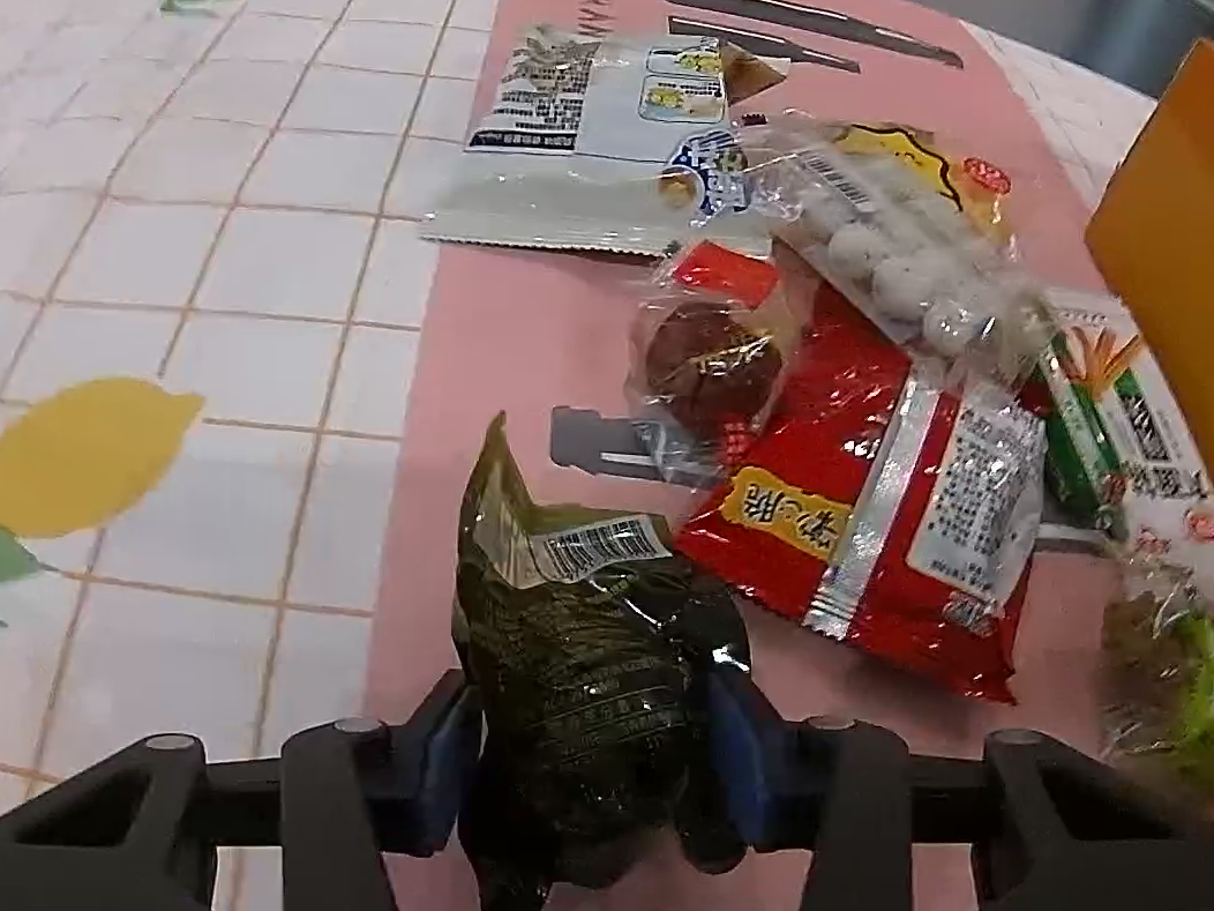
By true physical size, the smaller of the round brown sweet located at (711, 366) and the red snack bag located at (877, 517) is the round brown sweet.
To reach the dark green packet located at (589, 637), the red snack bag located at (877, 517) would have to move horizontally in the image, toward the left.
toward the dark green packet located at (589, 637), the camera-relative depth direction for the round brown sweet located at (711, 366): closer
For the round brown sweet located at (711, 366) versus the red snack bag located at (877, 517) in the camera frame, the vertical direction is up.
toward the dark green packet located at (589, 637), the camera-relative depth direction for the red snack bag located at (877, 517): closer
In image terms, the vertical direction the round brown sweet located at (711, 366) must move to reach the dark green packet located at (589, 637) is down.
